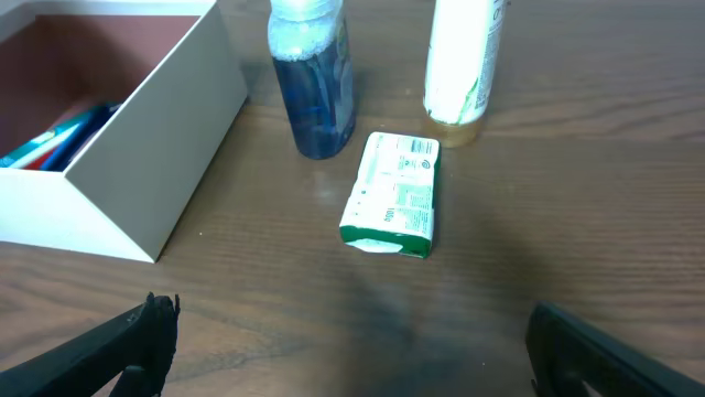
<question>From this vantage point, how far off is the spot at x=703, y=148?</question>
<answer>26.6 cm</answer>
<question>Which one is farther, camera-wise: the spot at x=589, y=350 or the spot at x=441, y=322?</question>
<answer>the spot at x=441, y=322</answer>
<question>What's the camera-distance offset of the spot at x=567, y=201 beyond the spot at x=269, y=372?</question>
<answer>5.2 cm</answer>
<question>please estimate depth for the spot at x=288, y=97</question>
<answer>24.8 cm</answer>
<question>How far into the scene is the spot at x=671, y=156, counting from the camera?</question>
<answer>26.4 cm</answer>
